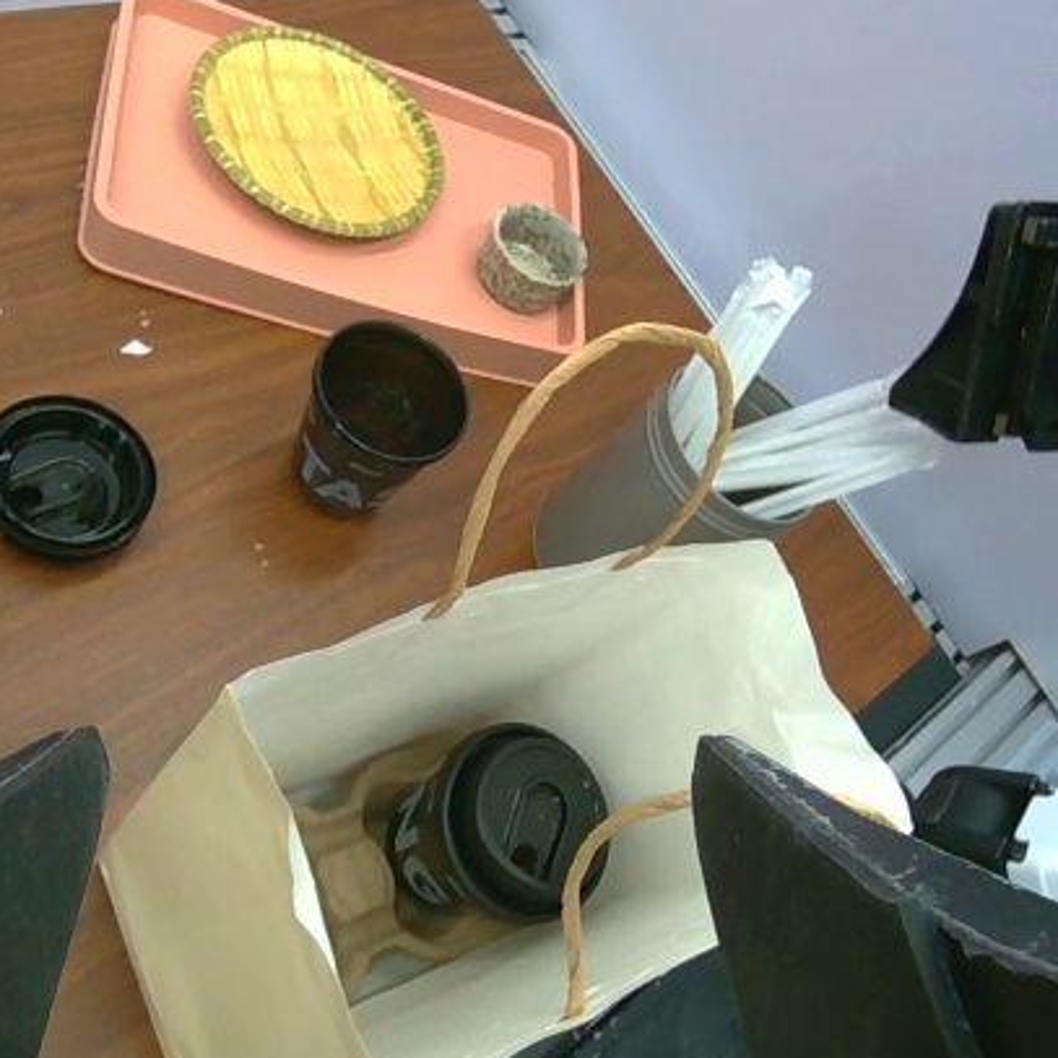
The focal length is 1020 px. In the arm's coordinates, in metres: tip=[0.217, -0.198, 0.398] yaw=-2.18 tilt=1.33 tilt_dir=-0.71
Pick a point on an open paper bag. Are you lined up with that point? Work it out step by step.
Open paper bag: pixel (747, 658)
Going straight down, the gripper lands at: (107, 983)
Offset right in the picture: about 0.191 m
Offset up in the picture: about 0.102 m
Picture right, in the arm's axes = (cos(yaw), sin(yaw)) = (cos(-2.18), sin(-2.18)) = (-0.572, -0.820)
Picture up, in the arm's axes = (-sin(yaw), cos(yaw)) = (0.820, -0.572)
Move = offset right * picture right + offset up * picture up = 0.191 * (-0.572, -0.820) + 0.102 * (0.820, -0.572) = (-0.026, -0.215) m
New position = tip + move = (0.217, -0.198) + (-0.026, -0.215) = (0.191, -0.413) m
Length of the move = sqrt((-0.026)^2 + (-0.215)^2) = 0.217 m
Lined up (within 0.02 m)? 0.217 >= 0.02, so no
